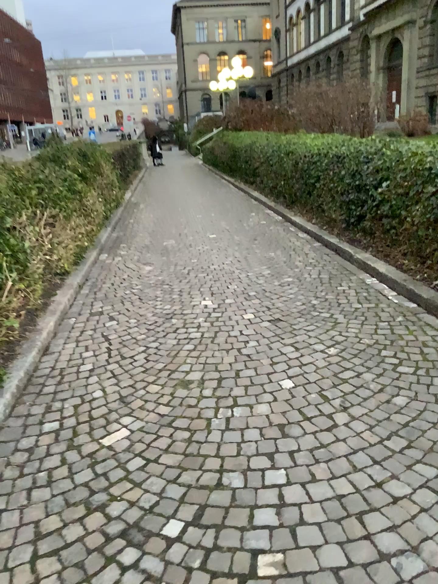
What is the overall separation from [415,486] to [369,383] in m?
0.86

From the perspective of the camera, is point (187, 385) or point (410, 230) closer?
point (187, 385)

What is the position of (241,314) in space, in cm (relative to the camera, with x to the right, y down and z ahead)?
(20, 25, 405)

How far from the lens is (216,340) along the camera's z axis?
362 centimetres

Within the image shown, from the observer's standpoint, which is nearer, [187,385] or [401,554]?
[401,554]

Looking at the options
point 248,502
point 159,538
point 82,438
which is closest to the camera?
point 159,538

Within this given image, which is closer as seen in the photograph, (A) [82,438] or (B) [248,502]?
(B) [248,502]

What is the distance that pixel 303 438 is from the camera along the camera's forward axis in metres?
2.37

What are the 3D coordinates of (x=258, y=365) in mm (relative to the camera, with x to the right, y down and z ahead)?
(260, 520, 3156)

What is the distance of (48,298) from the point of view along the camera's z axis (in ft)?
15.3

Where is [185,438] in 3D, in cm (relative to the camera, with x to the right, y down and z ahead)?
(-17, 78, 245)

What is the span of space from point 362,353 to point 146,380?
1.43 m

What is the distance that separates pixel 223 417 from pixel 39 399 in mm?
1191

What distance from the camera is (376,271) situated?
4996 millimetres

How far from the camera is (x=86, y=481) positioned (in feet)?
7.19

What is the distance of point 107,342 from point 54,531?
192 centimetres

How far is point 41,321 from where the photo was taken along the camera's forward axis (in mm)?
4137

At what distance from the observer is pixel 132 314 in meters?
4.30

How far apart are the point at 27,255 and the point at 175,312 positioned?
1.35m

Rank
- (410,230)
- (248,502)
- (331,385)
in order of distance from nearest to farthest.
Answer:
(248,502) → (331,385) → (410,230)

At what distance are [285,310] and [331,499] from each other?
2.21 meters

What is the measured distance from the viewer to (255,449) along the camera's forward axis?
7.58ft

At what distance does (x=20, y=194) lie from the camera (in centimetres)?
433
